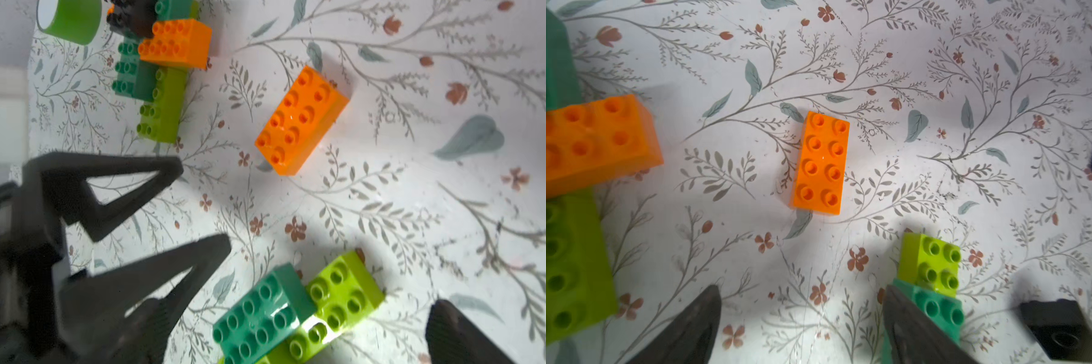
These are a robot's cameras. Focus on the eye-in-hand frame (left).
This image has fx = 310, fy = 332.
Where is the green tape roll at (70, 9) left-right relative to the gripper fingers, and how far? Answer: Left by 25.2 cm
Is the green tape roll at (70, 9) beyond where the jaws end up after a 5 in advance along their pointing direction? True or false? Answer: True
